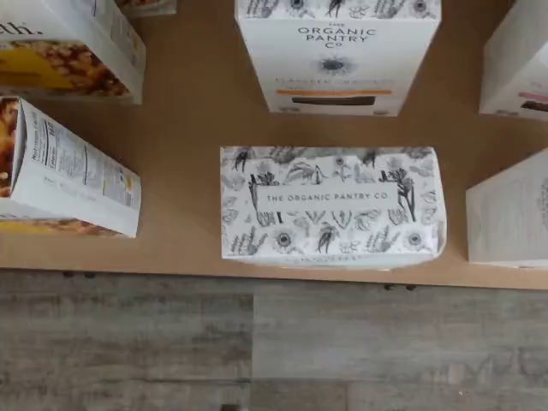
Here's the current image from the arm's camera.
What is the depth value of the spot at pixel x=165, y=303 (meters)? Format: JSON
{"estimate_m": 0.541}
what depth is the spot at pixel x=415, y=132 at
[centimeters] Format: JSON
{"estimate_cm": 47.4}
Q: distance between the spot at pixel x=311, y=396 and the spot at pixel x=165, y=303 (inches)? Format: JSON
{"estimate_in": 6.9}
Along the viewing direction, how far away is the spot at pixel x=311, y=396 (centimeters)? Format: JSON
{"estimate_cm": 51.7}
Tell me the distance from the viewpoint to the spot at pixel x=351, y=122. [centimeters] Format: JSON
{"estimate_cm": 47.9}
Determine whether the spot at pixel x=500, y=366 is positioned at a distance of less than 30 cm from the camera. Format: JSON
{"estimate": false}
